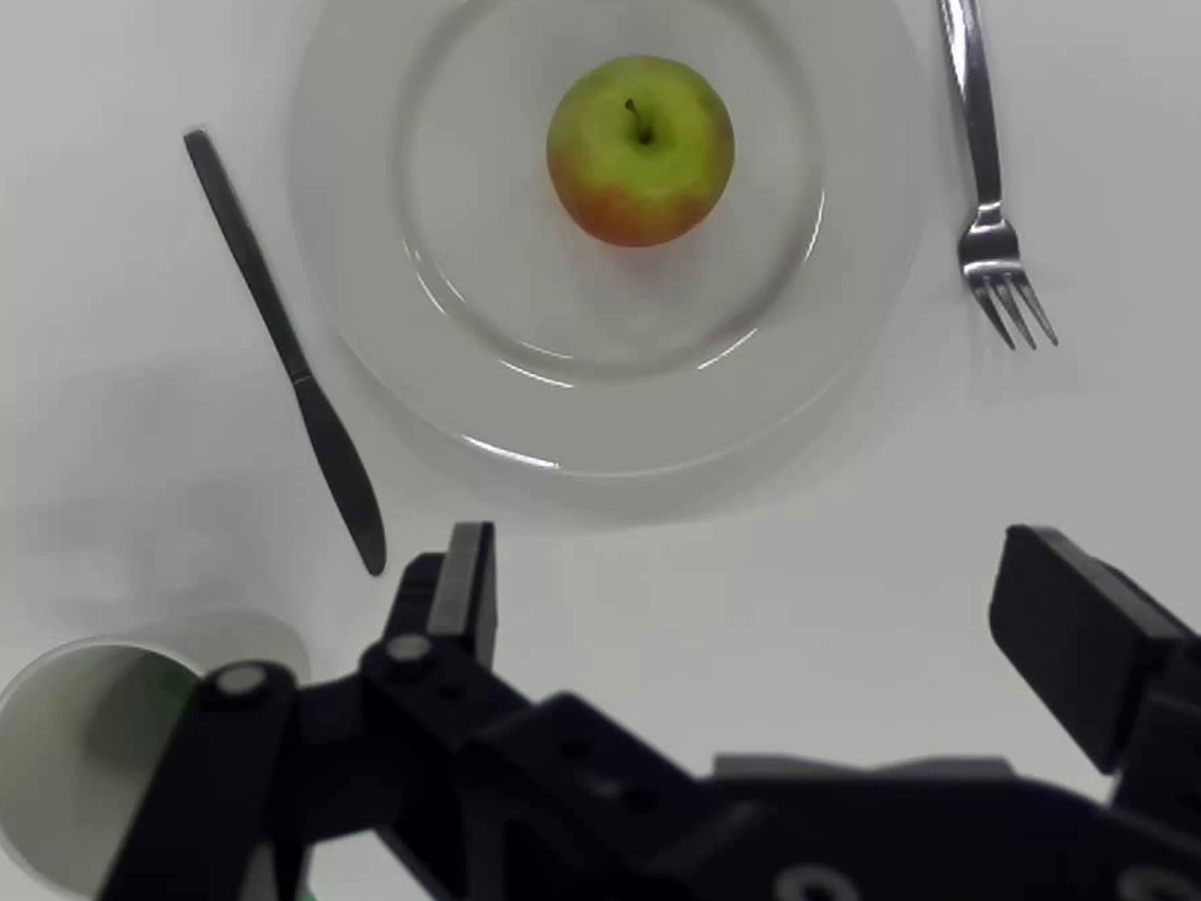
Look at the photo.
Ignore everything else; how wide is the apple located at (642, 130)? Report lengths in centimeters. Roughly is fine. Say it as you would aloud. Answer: seven centimetres
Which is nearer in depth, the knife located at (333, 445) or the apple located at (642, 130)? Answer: the apple
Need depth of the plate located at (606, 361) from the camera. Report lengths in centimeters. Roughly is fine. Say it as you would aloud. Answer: thirty-eight centimetres
